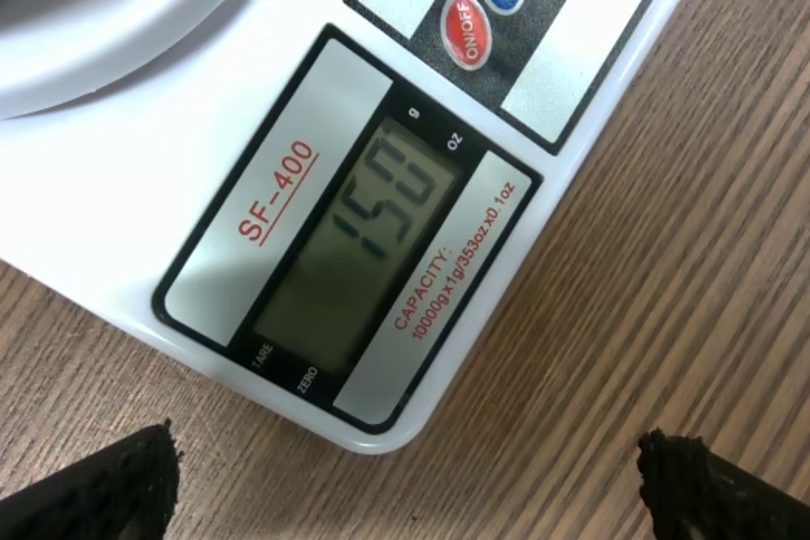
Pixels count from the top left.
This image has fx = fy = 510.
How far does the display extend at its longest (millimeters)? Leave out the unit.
51
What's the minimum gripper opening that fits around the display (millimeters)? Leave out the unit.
20
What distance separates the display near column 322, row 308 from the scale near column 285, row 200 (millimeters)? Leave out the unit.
23
